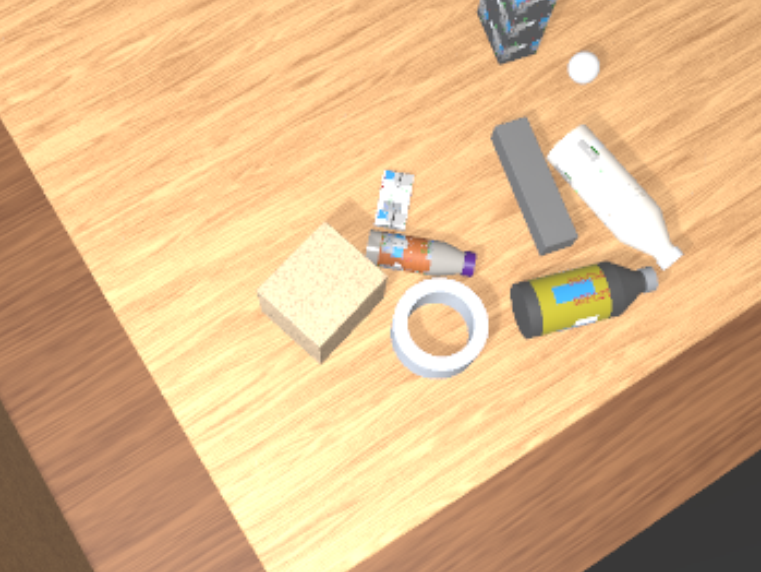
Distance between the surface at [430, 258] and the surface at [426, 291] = 1.7 inches
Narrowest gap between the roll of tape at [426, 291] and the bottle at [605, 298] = 1.6 inches
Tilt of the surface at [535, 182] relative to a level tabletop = 1°
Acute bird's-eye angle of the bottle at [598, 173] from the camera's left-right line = 52°
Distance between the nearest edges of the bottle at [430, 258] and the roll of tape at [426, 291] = 0.4 inches
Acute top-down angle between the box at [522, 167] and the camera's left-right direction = 70°
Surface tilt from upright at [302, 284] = 90°
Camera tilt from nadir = 17°
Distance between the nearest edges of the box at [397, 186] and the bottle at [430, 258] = 0.6 inches
